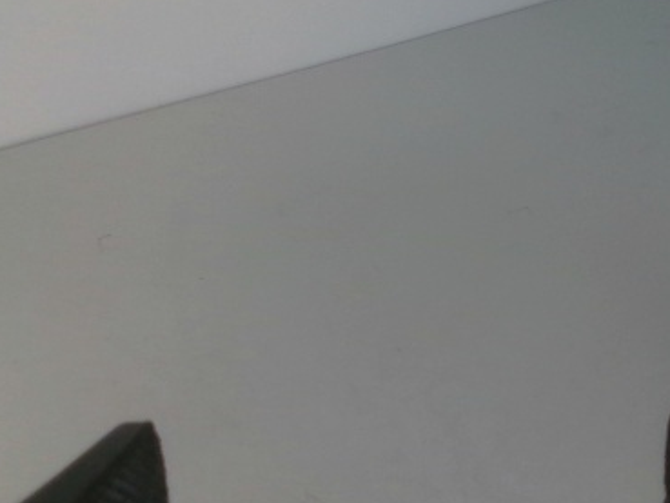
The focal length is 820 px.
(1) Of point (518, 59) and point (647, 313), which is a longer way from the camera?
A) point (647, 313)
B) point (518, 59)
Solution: B
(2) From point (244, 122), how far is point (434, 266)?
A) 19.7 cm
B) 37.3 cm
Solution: A
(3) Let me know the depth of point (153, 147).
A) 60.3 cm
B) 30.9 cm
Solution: A
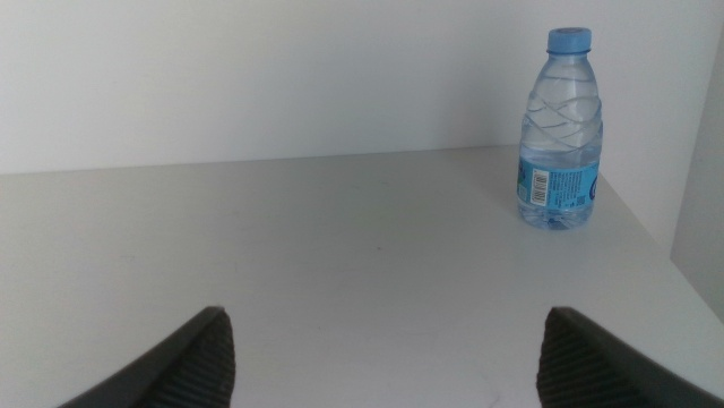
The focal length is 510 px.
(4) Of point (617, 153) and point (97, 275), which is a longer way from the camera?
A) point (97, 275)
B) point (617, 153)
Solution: B
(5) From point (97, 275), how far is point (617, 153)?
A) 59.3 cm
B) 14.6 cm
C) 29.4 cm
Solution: A
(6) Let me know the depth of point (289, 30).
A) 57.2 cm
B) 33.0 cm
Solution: A
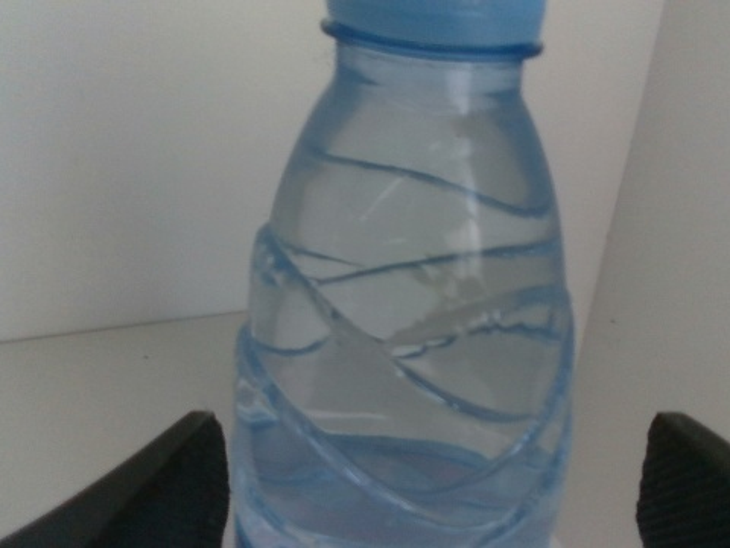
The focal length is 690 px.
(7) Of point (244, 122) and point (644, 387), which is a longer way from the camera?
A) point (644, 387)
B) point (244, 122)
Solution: A
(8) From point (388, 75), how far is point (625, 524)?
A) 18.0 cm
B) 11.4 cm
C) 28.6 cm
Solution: C
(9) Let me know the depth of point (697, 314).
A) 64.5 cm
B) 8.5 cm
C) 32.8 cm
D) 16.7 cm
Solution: C
